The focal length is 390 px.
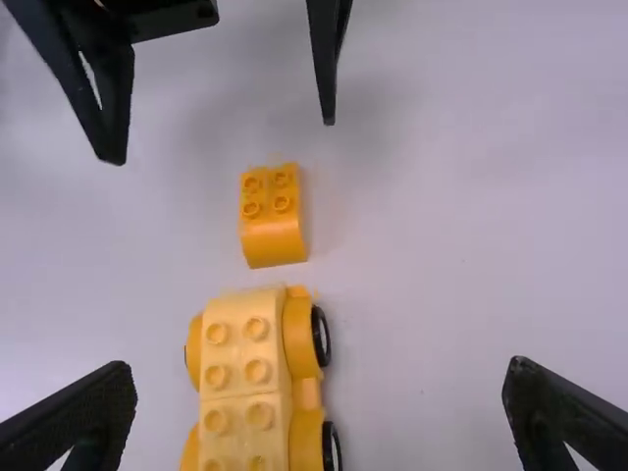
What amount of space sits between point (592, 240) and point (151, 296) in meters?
0.23

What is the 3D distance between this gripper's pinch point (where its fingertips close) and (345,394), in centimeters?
8.7

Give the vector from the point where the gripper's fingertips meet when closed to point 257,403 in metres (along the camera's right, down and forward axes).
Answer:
(-0.022, 0.024, 0.044)

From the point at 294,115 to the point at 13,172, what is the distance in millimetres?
223

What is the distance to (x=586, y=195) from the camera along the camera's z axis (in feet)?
0.63

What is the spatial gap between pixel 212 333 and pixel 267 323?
2.4 centimetres

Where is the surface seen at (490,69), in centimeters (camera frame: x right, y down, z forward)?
(11.0, -10.8, 24.0)

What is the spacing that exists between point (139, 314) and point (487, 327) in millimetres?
180

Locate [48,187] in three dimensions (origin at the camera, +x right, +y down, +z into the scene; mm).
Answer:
(-193, -38, 276)

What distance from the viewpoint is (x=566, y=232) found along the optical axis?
0.610ft

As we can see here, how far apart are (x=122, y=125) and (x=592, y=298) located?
229 mm

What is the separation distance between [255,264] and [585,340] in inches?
6.22

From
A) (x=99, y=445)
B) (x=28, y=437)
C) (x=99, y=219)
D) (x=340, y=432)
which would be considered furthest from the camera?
(x=99, y=219)

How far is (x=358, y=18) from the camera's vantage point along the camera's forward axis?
11.33 inches

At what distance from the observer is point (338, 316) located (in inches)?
7.49

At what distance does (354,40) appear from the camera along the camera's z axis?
27.8cm

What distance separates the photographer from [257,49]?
296 millimetres

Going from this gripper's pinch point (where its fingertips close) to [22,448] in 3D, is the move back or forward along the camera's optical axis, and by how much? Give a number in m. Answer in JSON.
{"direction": "back", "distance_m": 0.034}

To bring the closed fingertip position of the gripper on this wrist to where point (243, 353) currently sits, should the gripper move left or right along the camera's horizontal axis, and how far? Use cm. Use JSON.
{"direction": "left", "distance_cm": 2.8}

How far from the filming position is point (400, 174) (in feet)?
0.72

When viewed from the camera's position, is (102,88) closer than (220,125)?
Yes

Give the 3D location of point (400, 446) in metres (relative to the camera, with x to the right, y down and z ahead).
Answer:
(0.036, 0.087, 0.160)

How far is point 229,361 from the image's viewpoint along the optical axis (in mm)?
148

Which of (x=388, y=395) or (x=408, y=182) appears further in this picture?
(x=408, y=182)

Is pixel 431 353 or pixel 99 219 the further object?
pixel 99 219

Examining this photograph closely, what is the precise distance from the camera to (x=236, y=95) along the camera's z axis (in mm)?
277

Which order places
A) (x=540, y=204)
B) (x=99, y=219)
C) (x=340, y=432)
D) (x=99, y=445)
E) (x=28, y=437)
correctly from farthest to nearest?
(x=99, y=219) > (x=540, y=204) > (x=340, y=432) > (x=99, y=445) > (x=28, y=437)
